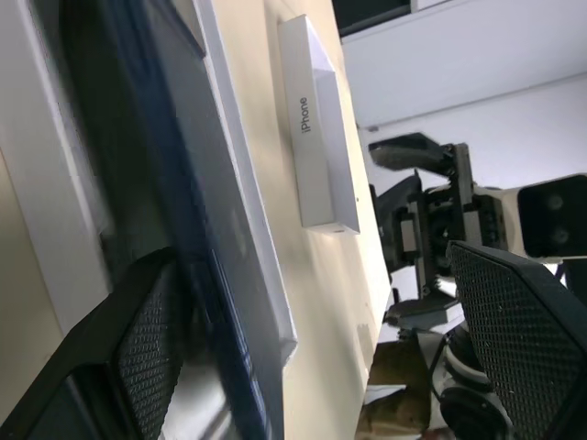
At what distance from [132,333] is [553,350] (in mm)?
72

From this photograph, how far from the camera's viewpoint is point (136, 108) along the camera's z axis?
80 mm

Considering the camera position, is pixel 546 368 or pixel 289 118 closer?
pixel 546 368

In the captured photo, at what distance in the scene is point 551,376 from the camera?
61 mm

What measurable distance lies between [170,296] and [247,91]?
0.198 m

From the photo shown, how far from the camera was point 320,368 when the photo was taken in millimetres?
278

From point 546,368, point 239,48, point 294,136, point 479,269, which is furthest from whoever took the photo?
point 294,136

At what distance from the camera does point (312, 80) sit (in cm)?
31.2

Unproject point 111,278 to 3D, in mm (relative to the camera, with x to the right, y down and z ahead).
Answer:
(-50, 15, 99)

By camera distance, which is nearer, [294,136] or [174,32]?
[174,32]

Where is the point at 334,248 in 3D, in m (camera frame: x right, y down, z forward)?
(0.041, 0.026, 0.368)

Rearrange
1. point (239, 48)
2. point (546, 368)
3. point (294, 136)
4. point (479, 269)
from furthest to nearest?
point (294, 136), point (239, 48), point (479, 269), point (546, 368)

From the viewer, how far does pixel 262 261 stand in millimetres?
204

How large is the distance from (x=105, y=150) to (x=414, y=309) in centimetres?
15.0

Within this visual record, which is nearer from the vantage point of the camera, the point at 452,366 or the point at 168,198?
the point at 168,198

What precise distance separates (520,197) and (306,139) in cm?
16.9

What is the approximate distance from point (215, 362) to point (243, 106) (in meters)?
0.184

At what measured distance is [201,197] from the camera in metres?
0.082

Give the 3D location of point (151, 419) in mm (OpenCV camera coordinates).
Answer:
(-26, 36, 66)

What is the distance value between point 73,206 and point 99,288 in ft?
0.076

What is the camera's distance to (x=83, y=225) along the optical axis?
9.7 centimetres

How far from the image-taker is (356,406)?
336 mm

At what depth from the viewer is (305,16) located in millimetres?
315
